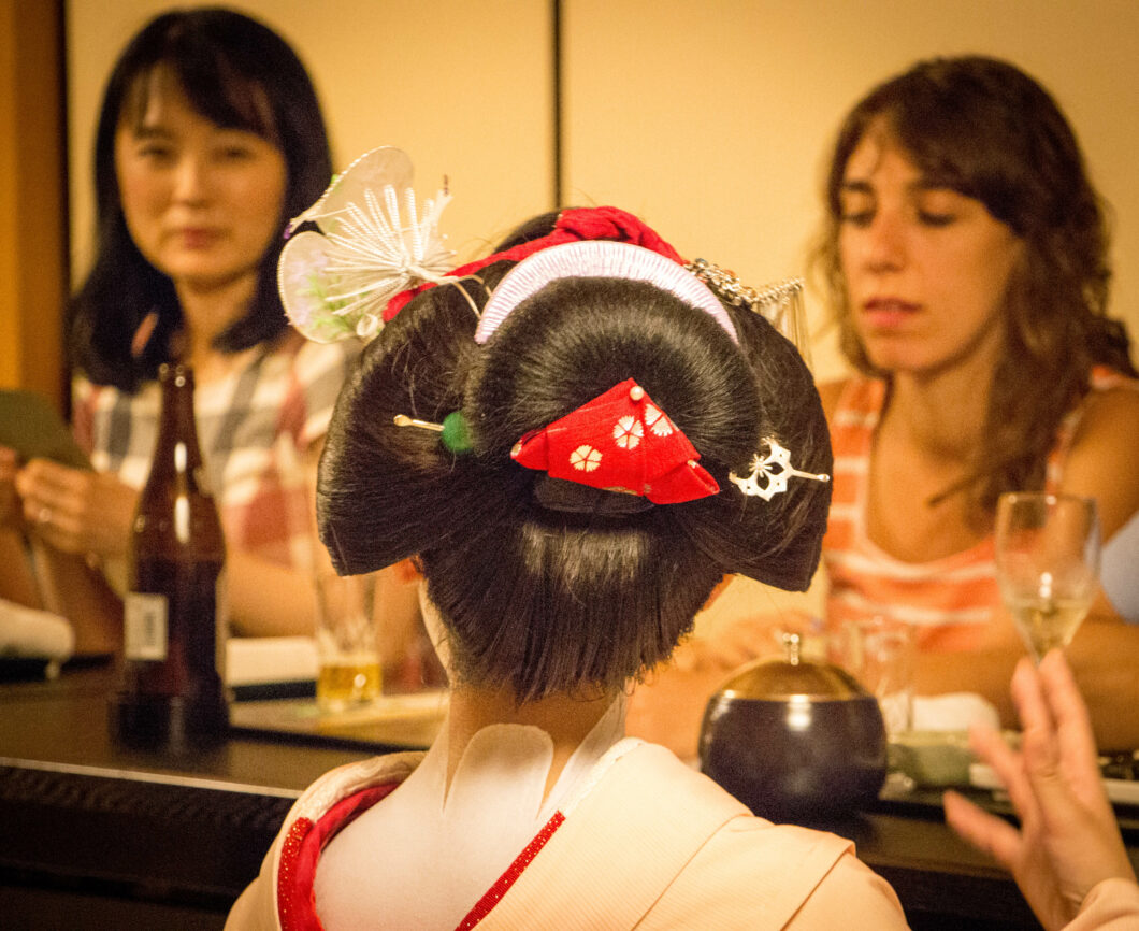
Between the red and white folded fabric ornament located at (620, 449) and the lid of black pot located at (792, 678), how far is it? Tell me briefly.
Estimated: 0.35 m.
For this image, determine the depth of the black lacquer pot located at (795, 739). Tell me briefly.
About 1.10 m from the camera.
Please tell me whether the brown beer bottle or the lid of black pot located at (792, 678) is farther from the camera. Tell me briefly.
The brown beer bottle, I'd say.
